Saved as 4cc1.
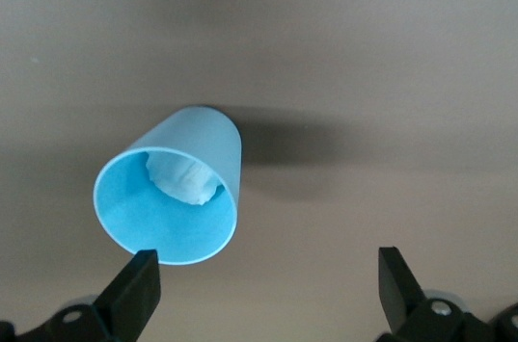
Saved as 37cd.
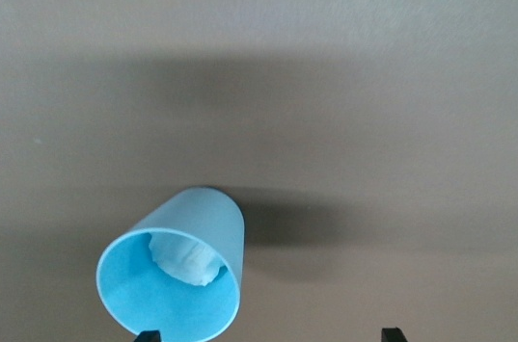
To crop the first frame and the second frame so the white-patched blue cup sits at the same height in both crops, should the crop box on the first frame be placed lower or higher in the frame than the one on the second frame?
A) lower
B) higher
B
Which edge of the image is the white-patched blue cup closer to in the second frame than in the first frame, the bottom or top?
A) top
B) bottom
B
